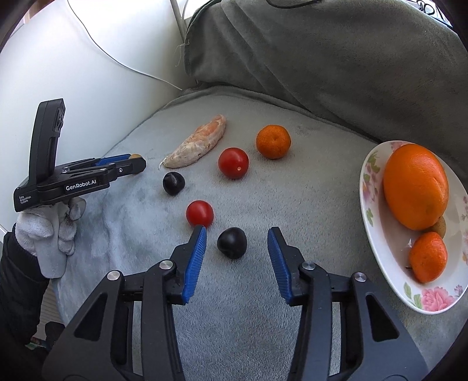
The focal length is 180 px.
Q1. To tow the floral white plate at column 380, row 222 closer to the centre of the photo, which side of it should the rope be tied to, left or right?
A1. left

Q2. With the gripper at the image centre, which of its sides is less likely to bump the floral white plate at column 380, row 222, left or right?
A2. left

